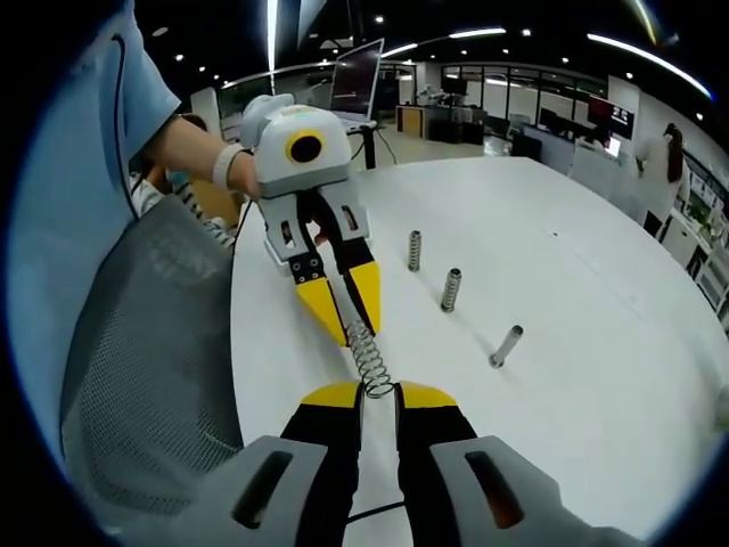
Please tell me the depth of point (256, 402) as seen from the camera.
About 19.9 cm

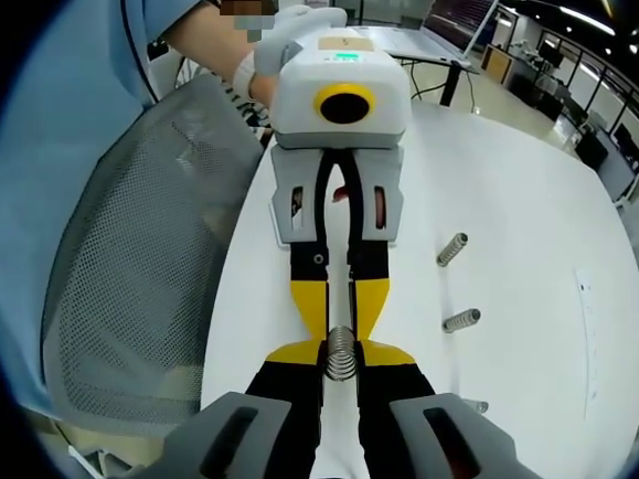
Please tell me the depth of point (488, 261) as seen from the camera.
About 25.0 cm

